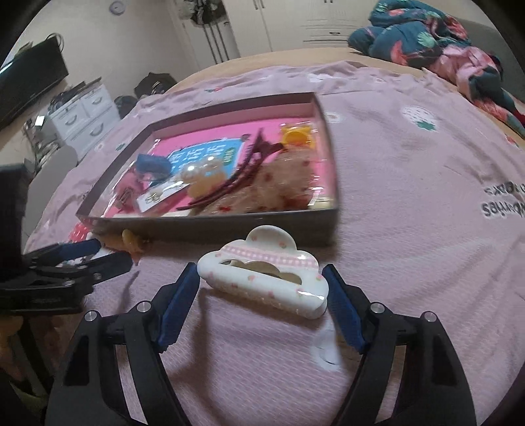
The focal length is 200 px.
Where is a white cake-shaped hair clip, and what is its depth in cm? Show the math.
Location: (265, 268)
Edge pixels: (257, 300), (280, 228)
Size in pixels = √((280 − 257)² + (300 − 228)²) = 76 px
True size ≈ 4.2 cm
Distance = focal length × true size / size in pixels = 200 × 4.2 / 76 = 11.1 cm
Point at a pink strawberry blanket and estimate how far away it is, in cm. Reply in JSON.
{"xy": [430, 232], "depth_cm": 11.4}
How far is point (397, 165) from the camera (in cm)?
16.2
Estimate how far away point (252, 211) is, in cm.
13.6
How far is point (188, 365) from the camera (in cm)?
9.6
